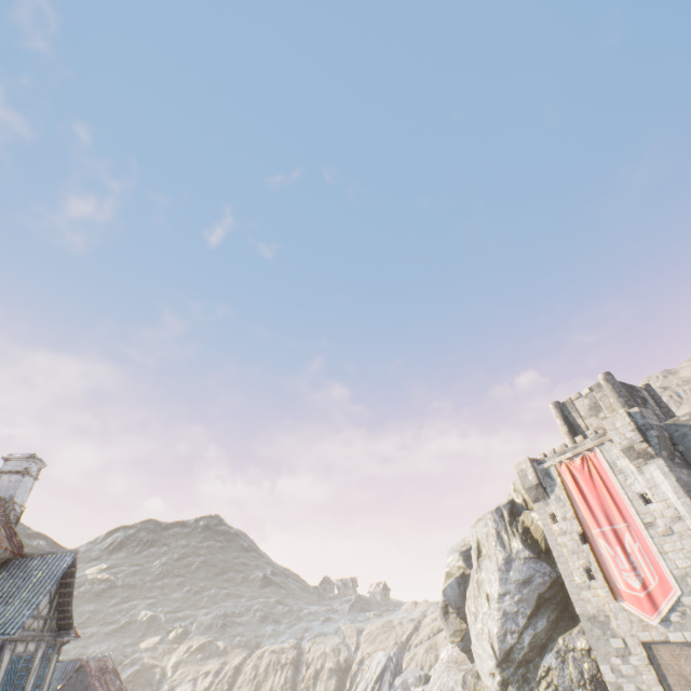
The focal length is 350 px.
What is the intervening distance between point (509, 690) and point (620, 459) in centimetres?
1775

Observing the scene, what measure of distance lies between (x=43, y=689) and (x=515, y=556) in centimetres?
2949

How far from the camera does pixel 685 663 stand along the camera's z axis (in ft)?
56.1

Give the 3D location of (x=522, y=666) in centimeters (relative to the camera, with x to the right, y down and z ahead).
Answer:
(1215, 2211, 2378)

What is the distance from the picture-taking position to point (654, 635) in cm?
1814

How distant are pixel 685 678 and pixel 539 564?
8749mm

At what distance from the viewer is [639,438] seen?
2012 centimetres

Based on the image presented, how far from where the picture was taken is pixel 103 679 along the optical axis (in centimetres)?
2439

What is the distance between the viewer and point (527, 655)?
23688 millimetres

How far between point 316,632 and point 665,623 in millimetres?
66726

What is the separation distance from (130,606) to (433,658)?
68.6 meters

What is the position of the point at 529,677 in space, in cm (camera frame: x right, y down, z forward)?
(1245, 2245, 2336)

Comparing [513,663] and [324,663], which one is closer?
[513,663]

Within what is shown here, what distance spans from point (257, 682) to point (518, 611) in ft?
153

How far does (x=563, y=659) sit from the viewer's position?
22.4 meters

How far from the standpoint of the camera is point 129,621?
69438 millimetres

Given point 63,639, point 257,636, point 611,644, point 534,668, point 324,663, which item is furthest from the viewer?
point 257,636

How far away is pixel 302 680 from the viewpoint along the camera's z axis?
163 feet

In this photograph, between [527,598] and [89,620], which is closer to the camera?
[527,598]

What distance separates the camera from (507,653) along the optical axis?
79.8 feet

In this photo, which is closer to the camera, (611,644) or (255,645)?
(611,644)

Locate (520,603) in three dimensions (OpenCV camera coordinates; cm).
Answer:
(1270, 1863, 2500)

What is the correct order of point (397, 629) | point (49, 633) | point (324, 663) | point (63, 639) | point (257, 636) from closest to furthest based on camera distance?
point (49, 633), point (63, 639), point (324, 663), point (397, 629), point (257, 636)
